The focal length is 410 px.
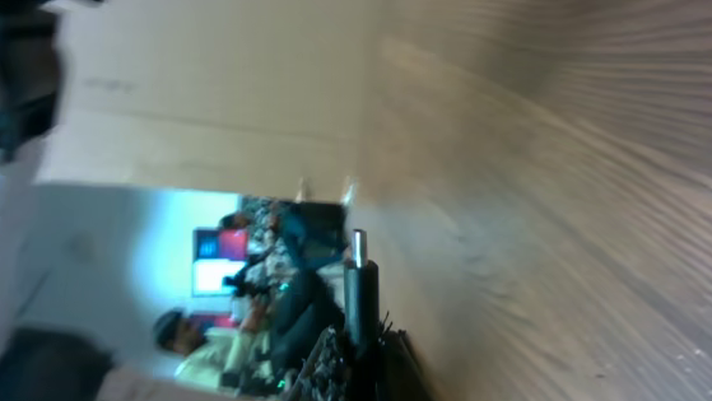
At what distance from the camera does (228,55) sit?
0.733 metres

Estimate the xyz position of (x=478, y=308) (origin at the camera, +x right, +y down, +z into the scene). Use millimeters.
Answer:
(124, 109, 412)

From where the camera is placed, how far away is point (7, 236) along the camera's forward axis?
10.35 inches

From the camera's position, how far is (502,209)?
0.387 m

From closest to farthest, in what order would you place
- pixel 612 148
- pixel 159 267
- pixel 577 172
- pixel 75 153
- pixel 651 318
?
1. pixel 651 318
2. pixel 612 148
3. pixel 577 172
4. pixel 75 153
5. pixel 159 267

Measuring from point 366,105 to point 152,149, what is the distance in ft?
1.341

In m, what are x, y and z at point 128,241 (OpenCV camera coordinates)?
(-1.917, 0.343, 3.547)

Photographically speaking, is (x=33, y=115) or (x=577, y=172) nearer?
(x=33, y=115)

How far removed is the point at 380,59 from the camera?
79.2cm

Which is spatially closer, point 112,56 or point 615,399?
point 615,399

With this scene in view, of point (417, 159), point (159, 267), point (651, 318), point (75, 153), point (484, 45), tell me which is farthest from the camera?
point (159, 267)

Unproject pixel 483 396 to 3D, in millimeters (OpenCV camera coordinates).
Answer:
(123, 190, 394)

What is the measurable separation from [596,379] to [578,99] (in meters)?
0.202

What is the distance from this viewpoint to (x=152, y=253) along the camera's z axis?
11.840ft

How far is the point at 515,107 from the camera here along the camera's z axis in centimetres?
37.9

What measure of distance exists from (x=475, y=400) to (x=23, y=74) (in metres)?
0.435

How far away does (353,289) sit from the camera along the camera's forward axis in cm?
9.1

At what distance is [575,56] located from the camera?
31.2 centimetres

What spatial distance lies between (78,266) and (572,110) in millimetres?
4123

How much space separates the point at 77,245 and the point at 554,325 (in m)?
4.036

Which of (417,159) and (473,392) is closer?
(473,392)

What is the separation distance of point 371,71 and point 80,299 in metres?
3.831

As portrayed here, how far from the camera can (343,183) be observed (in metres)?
0.889
